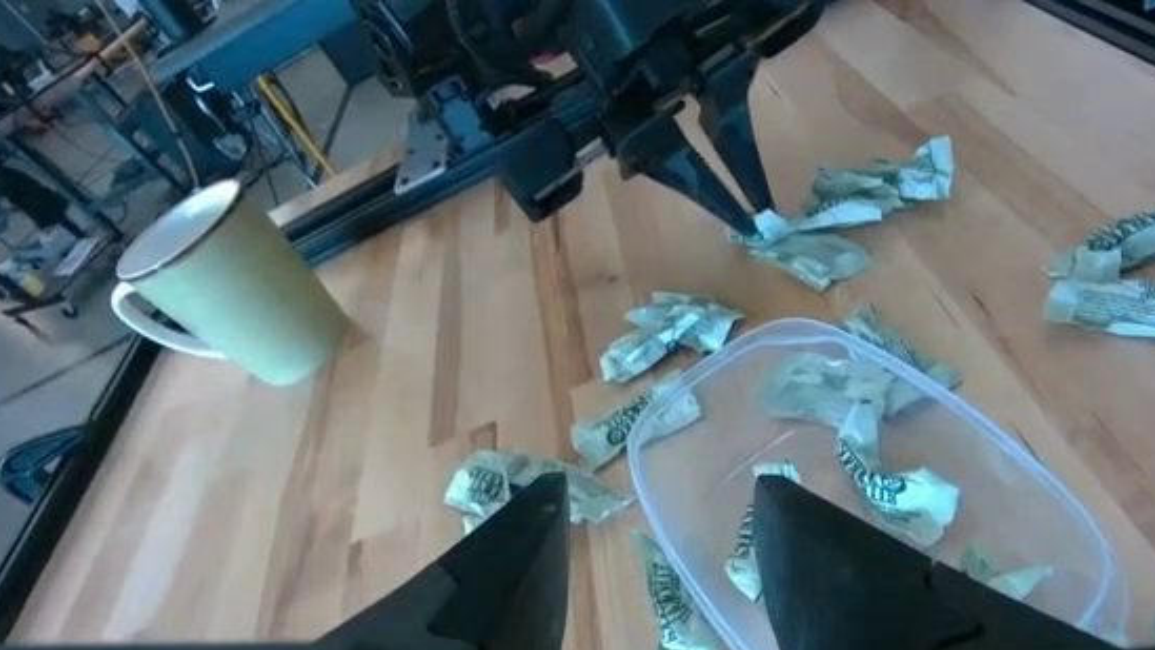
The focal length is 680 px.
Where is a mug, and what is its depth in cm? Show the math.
Pixel: (213, 266)
Edge pixels: (155, 221), (291, 381)
Apparent span = sqrt((291 - 155)^2 + (381 - 221)^2) = 210 px
Actual span ≈ 13.3 cm
Distance from the camera = focal length * actual span / apparent span = 680 * 13.3 / 210 = 43.1 cm
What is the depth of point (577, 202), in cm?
46.6
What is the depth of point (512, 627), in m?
0.07
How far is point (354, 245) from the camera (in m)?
0.58
